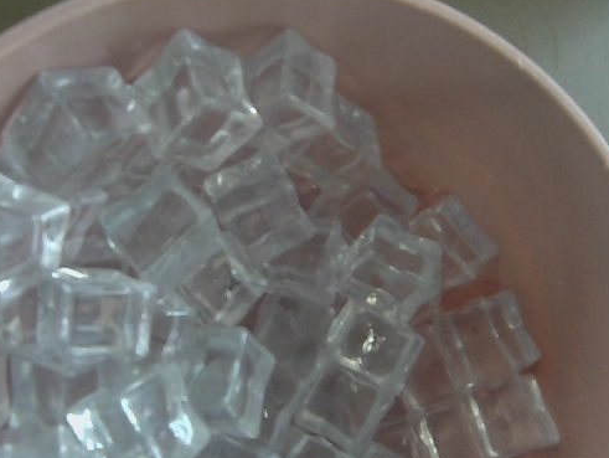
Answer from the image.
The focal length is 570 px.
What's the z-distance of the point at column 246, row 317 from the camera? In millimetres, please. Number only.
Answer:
177
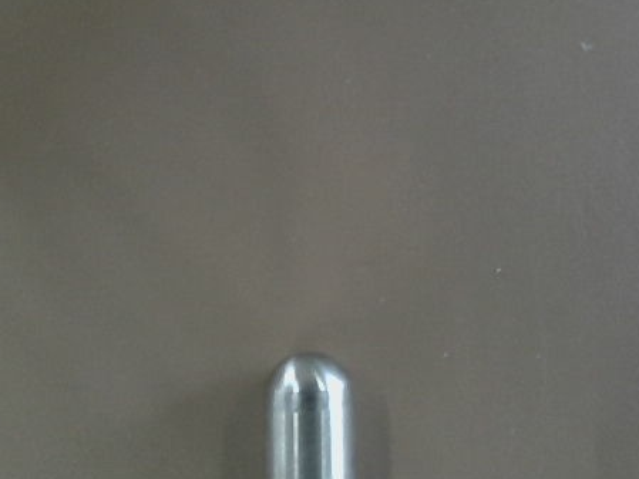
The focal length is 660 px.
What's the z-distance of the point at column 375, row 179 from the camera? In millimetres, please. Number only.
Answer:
189
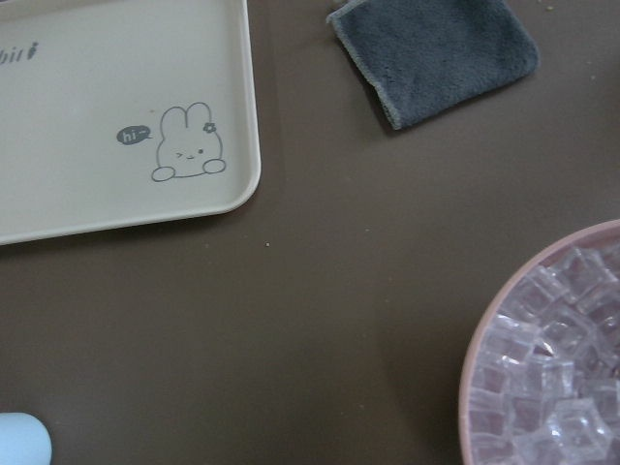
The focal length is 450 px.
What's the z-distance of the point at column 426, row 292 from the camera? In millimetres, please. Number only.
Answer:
321
